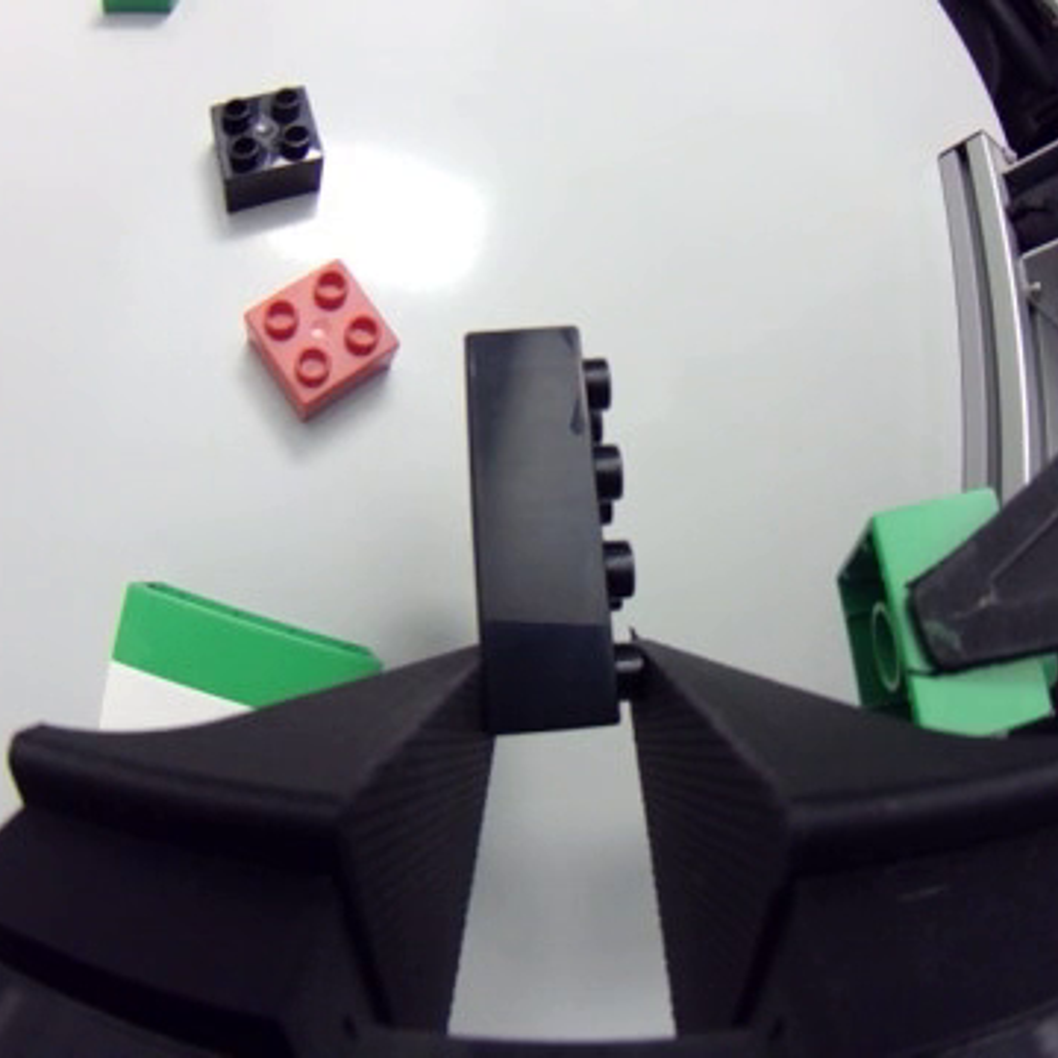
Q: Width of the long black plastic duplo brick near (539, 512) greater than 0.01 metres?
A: Yes.
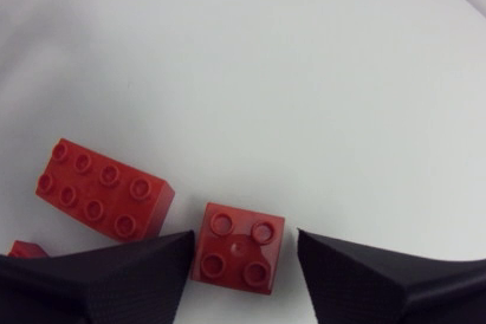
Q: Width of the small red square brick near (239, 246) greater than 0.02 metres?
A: Yes.
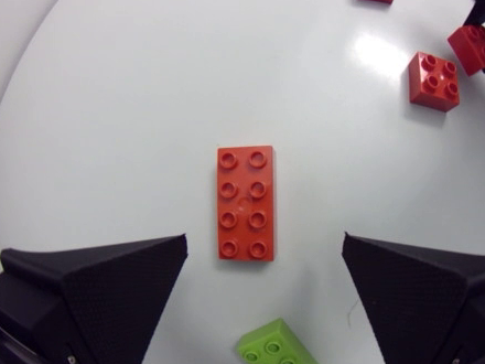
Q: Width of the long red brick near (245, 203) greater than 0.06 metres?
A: No.
